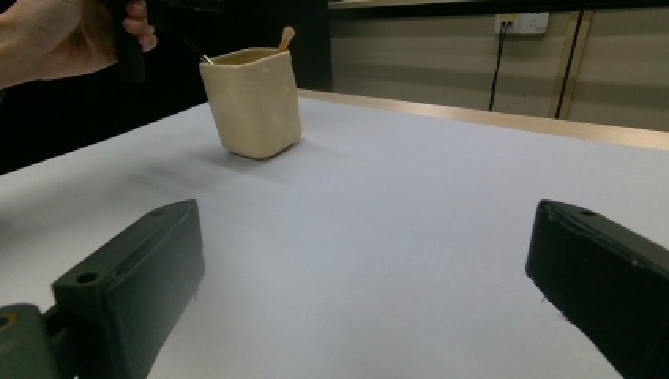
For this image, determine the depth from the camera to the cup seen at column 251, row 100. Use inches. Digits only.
14.2

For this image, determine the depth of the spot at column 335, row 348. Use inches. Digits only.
7.4

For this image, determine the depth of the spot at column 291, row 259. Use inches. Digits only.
10.0

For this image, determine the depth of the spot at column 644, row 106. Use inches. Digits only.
46.2

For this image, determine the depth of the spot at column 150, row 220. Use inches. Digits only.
3.0

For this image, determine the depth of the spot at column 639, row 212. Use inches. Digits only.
9.9

